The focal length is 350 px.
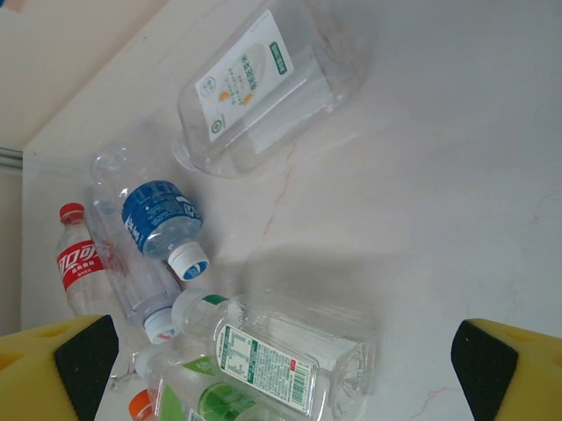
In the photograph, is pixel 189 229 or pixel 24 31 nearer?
pixel 189 229

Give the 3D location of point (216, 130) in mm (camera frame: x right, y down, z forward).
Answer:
(-48, -61, 264)

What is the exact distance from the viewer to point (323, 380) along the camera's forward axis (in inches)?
7.31

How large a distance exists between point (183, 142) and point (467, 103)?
0.215 meters

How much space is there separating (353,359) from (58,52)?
0.534 m

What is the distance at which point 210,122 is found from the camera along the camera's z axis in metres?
0.270

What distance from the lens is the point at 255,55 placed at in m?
0.247

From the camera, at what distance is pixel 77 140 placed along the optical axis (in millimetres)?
535

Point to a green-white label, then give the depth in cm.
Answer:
(273, 360), 20.2 cm

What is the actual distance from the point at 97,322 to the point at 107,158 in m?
0.290

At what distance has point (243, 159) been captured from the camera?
0.927 feet

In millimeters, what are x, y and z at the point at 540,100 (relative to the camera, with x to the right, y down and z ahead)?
(142, -60, 185)

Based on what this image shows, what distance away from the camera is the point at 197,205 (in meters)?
0.348

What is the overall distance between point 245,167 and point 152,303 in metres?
0.154

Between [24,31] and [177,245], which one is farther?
[24,31]

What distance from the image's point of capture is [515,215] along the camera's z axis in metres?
0.187

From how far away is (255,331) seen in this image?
0.711ft

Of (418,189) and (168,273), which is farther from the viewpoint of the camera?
(168,273)
